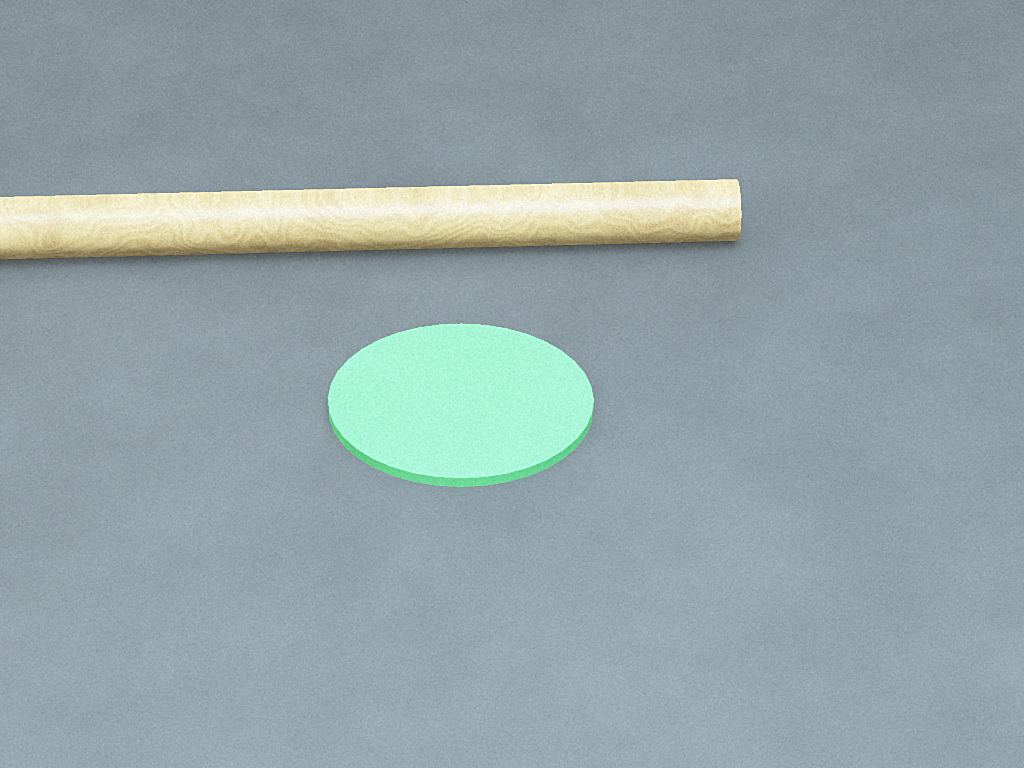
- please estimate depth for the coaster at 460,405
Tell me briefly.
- The coaster at 460,405 sits about 125 centimeters away.
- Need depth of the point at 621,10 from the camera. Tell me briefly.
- I'd say 151 centimeters.
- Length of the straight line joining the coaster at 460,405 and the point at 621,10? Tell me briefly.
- It's about 32 centimeters.
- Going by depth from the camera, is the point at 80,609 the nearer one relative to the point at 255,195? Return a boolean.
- true
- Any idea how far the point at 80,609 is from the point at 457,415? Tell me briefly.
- Straight line: 17 centimeters.
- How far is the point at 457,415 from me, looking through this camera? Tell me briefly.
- Its depth is about 125 centimeters.
